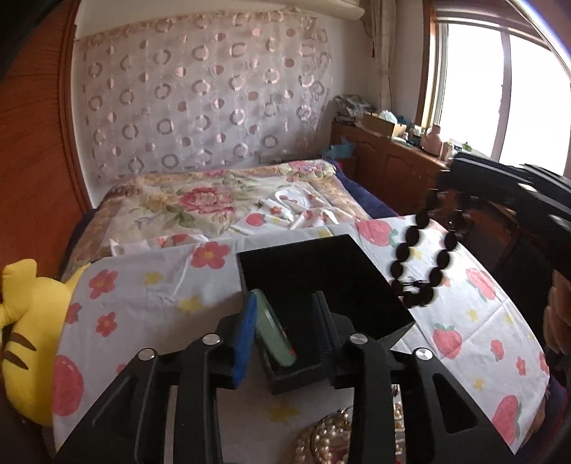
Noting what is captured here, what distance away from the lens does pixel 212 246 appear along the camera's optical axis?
301 mm

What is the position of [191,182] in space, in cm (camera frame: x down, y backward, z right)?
(-33.6, -110.5, -52.0)

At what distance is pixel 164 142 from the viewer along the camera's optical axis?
1548 mm

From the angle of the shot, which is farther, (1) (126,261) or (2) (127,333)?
(1) (126,261)

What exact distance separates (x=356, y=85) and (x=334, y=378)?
2504 mm

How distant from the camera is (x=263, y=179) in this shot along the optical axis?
1165mm

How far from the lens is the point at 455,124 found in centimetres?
121.8

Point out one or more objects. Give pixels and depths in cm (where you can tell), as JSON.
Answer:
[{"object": "flowered bed", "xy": [221, 200], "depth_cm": 96.6}, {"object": "wooden cabinet", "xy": [389, 164], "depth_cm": 147.4}, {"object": "pale green bangle", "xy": [275, 332]}, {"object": "yellow plush toy", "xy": [29, 328]}, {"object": "black jewelry box", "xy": [321, 275], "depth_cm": 25.5}, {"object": "bracelet", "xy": [425, 257]}]

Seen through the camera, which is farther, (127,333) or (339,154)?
(339,154)

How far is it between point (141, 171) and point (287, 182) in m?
1.408

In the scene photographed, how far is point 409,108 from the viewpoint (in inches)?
58.55

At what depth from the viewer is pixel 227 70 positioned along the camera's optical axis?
1.357 meters

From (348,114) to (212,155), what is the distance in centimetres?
133.8

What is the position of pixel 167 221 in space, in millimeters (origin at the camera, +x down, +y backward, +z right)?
(-87, -804, -480)

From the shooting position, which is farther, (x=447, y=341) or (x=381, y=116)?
(x=381, y=116)

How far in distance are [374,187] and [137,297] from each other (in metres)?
1.818

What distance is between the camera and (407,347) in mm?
191

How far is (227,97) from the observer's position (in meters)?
1.519
